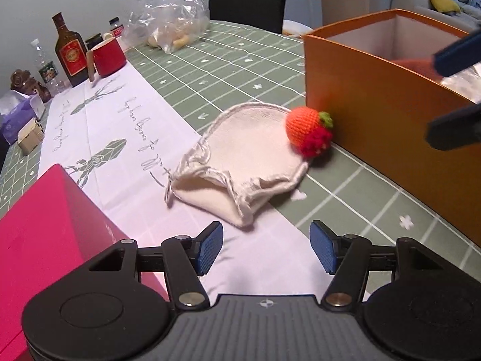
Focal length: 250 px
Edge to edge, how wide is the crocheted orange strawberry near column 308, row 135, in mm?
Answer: My estimate is 46 mm.
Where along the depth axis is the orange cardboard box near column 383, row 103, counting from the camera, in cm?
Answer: Close to 18.8 cm.
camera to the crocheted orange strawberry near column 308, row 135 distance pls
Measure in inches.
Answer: It's roughly 9.4 in from the lens.
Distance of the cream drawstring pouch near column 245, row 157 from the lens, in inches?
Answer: Its depth is about 10.6 in.
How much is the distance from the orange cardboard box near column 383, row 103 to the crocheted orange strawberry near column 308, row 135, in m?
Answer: About 0.079 m, straight-line.
